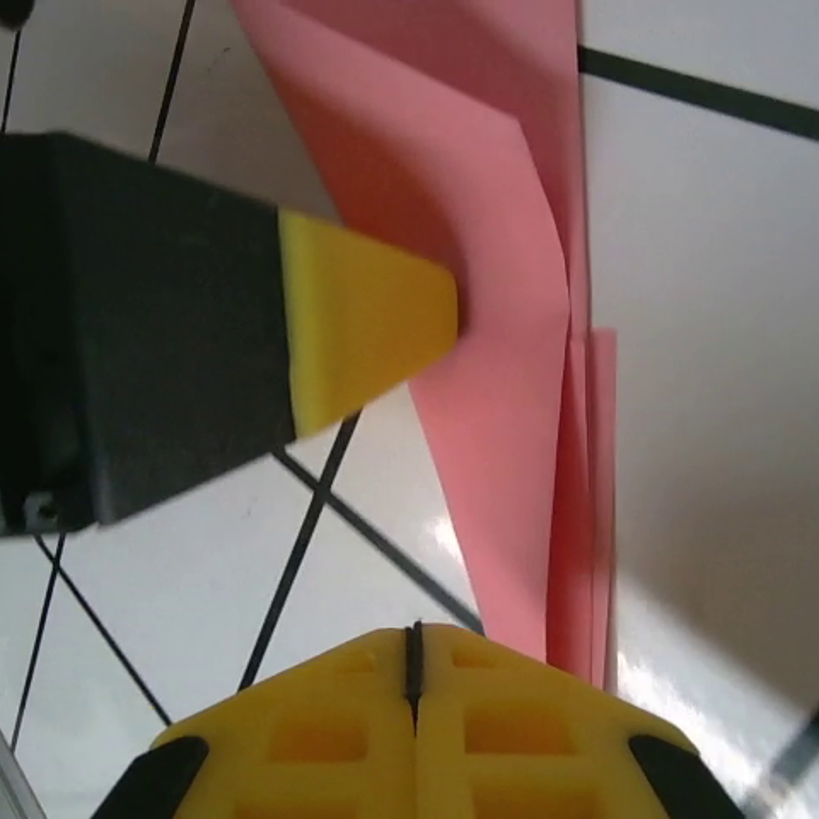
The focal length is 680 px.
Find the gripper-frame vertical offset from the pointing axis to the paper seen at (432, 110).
Up 2.7 in

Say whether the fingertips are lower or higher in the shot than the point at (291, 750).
Higher

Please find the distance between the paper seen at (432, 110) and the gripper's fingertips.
Around 4.0 in

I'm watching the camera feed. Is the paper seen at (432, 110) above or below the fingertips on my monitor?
Above

